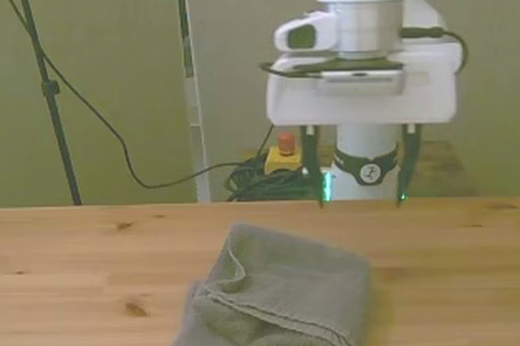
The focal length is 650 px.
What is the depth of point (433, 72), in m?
0.674
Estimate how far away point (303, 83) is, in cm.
69.4
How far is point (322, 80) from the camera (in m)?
0.691
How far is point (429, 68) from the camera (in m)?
0.671
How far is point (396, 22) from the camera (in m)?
0.641
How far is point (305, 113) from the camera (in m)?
0.705
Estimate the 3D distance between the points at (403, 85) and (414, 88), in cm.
1.2
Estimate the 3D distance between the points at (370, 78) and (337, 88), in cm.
3.6
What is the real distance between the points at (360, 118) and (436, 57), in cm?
9.8
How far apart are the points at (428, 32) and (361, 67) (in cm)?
7.8
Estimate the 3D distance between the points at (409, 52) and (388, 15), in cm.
5.1
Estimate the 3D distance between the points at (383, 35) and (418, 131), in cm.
11.6
